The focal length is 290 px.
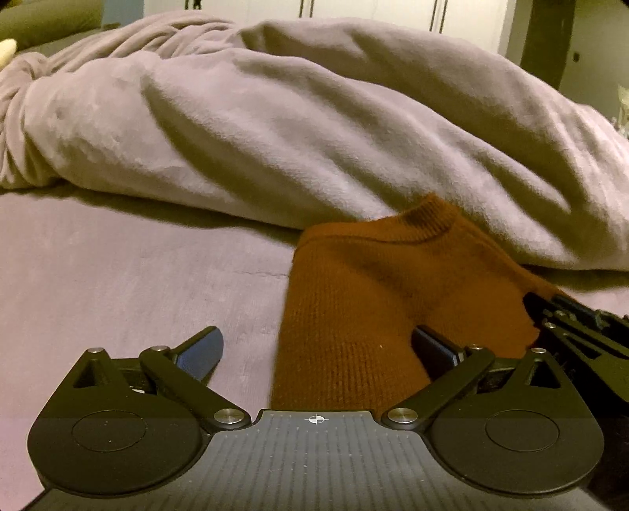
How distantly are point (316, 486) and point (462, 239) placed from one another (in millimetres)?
152

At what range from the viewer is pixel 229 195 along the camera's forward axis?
7.48 inches

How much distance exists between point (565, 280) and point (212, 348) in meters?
0.254

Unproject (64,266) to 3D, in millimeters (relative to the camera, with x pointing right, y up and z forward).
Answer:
(-177, -1, 154)

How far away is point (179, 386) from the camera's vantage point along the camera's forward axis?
0.073m

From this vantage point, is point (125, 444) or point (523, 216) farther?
point (523, 216)

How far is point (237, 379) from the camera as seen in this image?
0.405 ft

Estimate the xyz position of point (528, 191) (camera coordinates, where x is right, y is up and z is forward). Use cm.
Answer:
(15.5, 5.3, 17.4)

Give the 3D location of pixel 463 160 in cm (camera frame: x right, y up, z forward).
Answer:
(10.0, 7.1, 17.7)

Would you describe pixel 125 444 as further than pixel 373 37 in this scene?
No

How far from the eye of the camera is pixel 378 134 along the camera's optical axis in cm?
17.7

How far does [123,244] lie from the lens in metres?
0.175

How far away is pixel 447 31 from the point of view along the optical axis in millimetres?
1277

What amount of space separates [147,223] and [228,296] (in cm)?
9.9

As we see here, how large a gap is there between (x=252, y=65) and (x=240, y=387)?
0.218 meters

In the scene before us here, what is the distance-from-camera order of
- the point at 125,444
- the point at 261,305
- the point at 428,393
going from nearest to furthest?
the point at 125,444 → the point at 428,393 → the point at 261,305

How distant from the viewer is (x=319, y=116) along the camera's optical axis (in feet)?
0.587

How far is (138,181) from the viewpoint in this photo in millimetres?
192

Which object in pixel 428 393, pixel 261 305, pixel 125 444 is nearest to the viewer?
pixel 125 444

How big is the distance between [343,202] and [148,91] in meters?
0.177

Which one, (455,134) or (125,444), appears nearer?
(125,444)

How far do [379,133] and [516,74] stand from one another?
13.4cm

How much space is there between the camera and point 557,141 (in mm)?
154
